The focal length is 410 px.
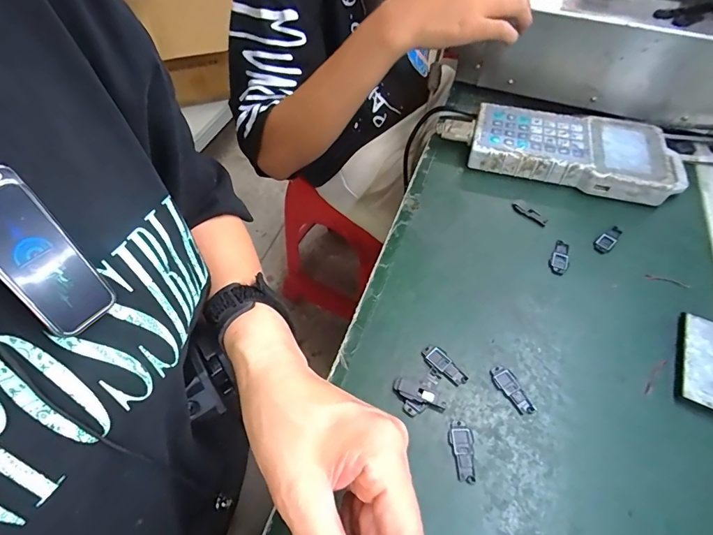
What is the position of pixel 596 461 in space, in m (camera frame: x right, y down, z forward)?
(0.169, 0.136, 0.287)

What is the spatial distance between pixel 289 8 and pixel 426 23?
185 mm

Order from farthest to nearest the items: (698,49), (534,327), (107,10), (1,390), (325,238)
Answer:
(325,238) > (698,49) > (534,327) > (107,10) > (1,390)

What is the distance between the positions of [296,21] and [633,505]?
22.22 inches

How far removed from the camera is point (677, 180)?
1.375ft

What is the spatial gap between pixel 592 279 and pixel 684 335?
0.080 metres

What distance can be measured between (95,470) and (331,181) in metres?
0.640

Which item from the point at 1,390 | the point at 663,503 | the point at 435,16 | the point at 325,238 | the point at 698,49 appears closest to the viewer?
the point at 1,390

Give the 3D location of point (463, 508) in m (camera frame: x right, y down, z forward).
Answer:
(0.071, 0.159, 0.269)

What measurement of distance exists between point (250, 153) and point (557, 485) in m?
0.511

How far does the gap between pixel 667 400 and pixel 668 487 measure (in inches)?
2.46

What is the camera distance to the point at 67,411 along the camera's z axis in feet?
0.556

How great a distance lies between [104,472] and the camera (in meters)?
0.183

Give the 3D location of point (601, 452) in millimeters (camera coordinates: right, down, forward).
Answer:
(174, 131, 291)

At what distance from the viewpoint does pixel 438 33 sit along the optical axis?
0.399 meters

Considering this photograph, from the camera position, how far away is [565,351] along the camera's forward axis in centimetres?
33.4

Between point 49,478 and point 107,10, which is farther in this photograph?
point 107,10

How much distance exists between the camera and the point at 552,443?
0.293m

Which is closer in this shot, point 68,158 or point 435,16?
point 68,158

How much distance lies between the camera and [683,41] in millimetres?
423

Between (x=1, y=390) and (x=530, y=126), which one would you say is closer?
(x=1, y=390)

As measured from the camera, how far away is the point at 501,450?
29.0cm

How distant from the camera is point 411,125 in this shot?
689 millimetres
